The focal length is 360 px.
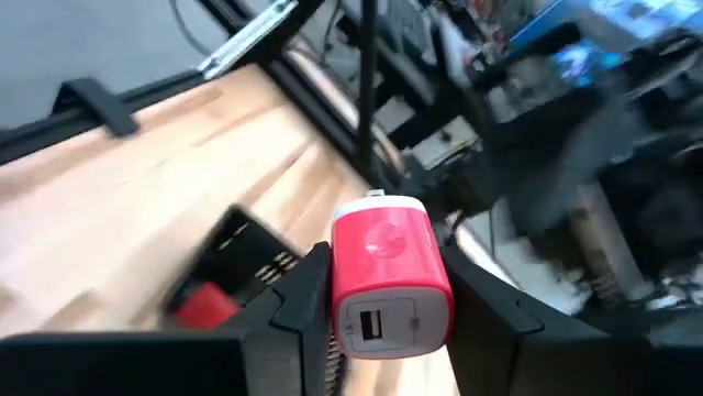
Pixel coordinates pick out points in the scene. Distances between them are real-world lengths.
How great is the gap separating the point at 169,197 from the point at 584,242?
313 millimetres

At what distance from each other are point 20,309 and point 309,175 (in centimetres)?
32.3

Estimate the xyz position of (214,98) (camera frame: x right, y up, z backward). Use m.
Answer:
(-0.164, 0.122, -0.427)

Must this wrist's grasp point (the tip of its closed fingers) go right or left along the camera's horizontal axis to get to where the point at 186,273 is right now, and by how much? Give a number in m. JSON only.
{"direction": "left", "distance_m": 0.125}

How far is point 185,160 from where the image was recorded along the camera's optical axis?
35.0 centimetres

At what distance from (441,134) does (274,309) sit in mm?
957

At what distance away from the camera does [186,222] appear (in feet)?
1.041

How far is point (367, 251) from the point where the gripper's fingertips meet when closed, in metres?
0.027

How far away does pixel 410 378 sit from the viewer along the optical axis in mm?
420

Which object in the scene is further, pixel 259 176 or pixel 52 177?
pixel 259 176

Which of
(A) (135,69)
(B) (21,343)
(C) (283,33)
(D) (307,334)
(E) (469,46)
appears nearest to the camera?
(B) (21,343)

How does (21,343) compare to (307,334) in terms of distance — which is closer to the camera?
(21,343)

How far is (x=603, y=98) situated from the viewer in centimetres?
13.9

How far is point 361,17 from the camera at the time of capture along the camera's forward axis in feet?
1.501

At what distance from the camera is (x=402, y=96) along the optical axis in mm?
913

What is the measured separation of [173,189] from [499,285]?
12.47 inches

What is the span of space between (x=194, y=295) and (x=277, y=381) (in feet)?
0.797

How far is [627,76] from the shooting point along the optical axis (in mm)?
142

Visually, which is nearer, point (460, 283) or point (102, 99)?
point (460, 283)

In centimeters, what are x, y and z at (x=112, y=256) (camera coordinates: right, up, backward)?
(-17.6, -4.2, -26.0)

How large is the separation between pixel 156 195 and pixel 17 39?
53.34 inches

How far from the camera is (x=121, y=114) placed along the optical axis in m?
0.316

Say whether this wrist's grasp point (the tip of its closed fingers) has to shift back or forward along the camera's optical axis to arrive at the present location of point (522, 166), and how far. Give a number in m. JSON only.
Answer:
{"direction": "forward", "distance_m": 0.040}

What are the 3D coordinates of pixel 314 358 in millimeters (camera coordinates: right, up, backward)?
(-8, -33, -74)

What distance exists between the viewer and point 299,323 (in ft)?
0.205

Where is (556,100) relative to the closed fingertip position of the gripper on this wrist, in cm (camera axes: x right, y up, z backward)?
(7.8, 6.1, -4.3)

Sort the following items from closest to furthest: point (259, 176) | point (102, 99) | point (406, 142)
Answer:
1. point (102, 99)
2. point (259, 176)
3. point (406, 142)
